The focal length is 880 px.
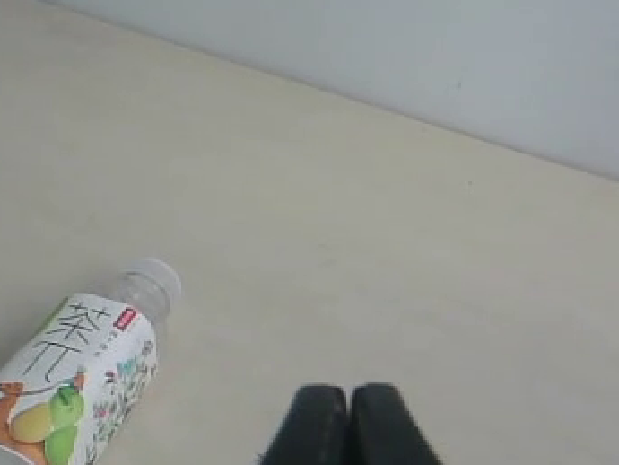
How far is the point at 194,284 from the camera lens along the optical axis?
2.068 ft

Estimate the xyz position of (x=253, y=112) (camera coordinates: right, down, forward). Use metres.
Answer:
(-0.052, -0.112, 0.818)

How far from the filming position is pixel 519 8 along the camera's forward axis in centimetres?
69.2

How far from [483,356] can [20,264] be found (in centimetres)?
33.4

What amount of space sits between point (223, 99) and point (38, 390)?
16.88 inches

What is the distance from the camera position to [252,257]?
653 mm

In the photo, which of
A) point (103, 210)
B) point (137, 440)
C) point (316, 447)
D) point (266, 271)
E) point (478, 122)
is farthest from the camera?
point (478, 122)

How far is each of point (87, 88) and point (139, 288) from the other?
37.1cm

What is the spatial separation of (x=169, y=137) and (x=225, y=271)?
0.639ft

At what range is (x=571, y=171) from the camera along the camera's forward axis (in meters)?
0.73

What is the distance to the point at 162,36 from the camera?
943 millimetres

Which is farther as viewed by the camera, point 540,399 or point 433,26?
point 433,26

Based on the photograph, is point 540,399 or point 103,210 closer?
point 540,399

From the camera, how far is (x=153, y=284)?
21.99 inches

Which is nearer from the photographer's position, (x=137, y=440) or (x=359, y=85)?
(x=137, y=440)

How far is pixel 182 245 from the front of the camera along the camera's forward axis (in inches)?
26.19

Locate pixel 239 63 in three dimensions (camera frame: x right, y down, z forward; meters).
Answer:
(-0.071, -0.171, 0.895)

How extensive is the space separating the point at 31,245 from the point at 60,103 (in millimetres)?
215

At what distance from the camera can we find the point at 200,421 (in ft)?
1.75

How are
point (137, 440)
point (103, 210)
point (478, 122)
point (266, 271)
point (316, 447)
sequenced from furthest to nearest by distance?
point (478, 122) > point (103, 210) > point (266, 271) > point (137, 440) > point (316, 447)

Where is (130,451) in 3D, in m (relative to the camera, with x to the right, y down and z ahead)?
(-0.102, 0.125, 0.516)

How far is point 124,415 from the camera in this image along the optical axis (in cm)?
52.1

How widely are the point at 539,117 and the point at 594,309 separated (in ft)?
0.66
